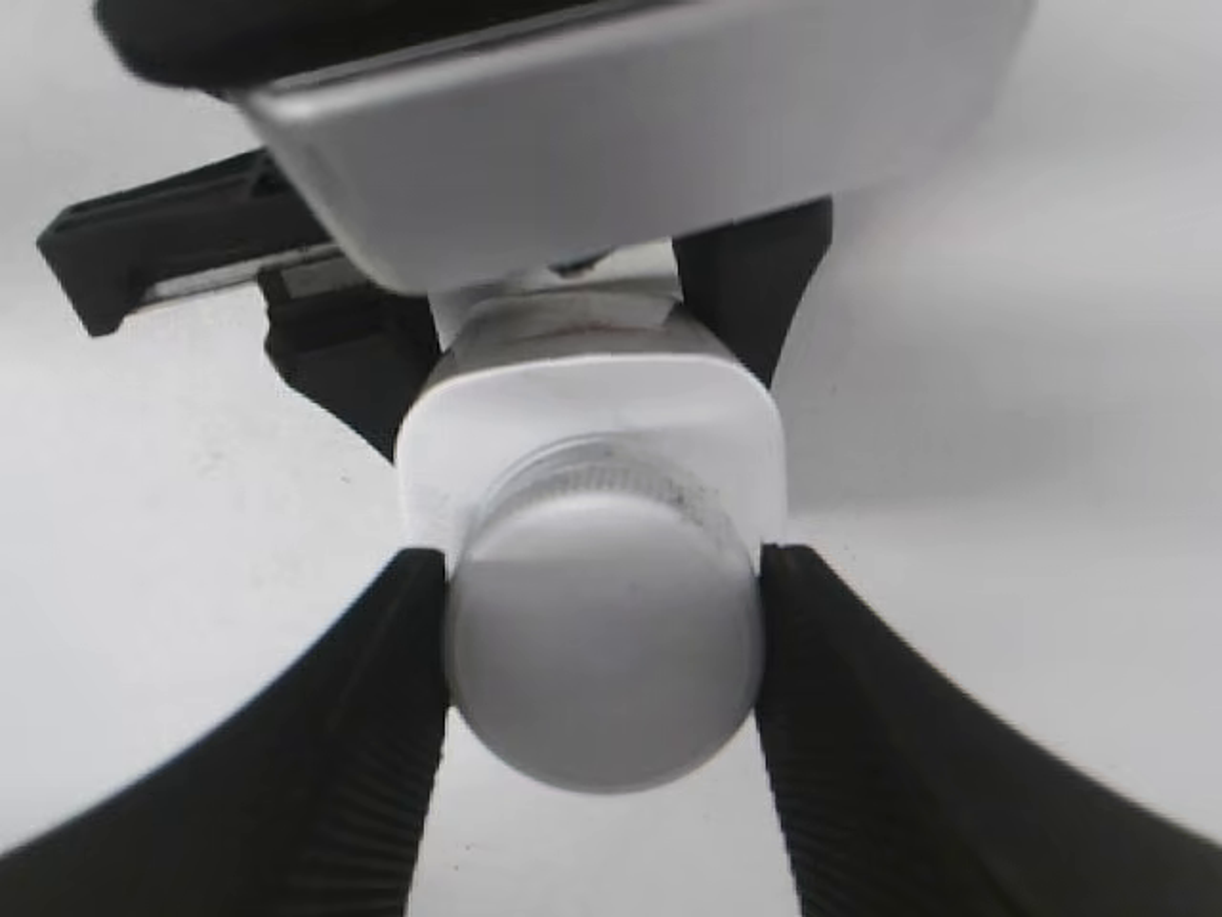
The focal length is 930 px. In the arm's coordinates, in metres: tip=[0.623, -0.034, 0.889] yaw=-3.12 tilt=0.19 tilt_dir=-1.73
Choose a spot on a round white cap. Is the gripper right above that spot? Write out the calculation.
Round white cap: pixel (602, 640)
Going straight down, the gripper lands at: (606, 619)
Error right in the image ≈ -0.002 m
Error up in the image ≈ 0.004 m
Image right, in the arm's axes = (cos(yaw), sin(yaw)) = (cos(-3.12), sin(-3.12)) = (-1.000, -0.022)
Image up, in the arm's axes = (-sin(yaw), cos(yaw)) = (0.022, -1.000)
Move = error right × image right + error up × image up = -0.002 × (-1.000, -0.022) + 0.004 × (0.022, -1.000) = (0.002, -0.004) m
Target = tip + move = (0.623, -0.034) + (0.002, -0.004) = (0.625, -0.038) m
Length of the move = √(0.002² + (-0.004)²) = 0.004 m
Lined up (within 0.02 m)? 0.004 < 0.02, so yes
